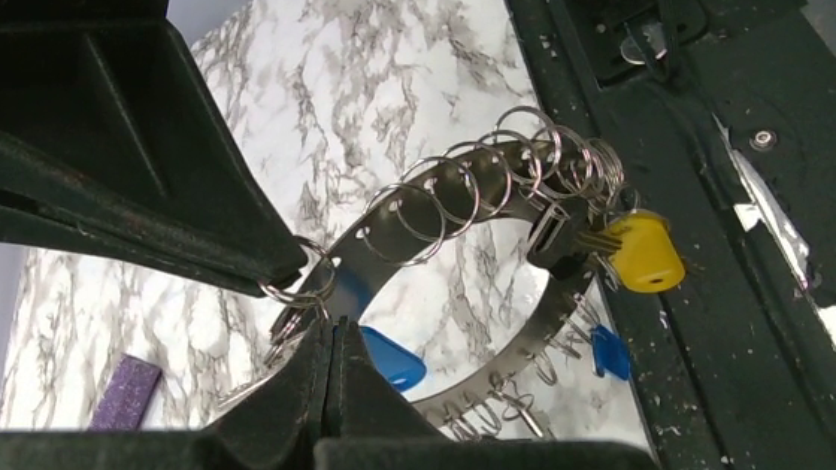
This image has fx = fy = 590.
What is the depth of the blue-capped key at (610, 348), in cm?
32.1
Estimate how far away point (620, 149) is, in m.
0.361
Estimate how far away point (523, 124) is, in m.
0.408
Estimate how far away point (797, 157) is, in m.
0.300
